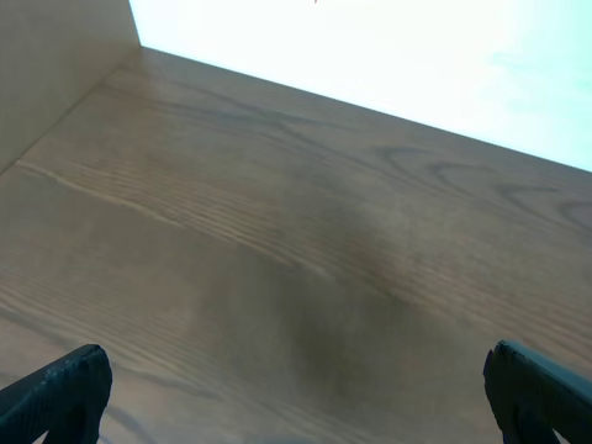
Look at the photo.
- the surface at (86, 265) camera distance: 20.3 inches
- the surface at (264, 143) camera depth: 25.9 inches
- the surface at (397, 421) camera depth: 16.9 inches
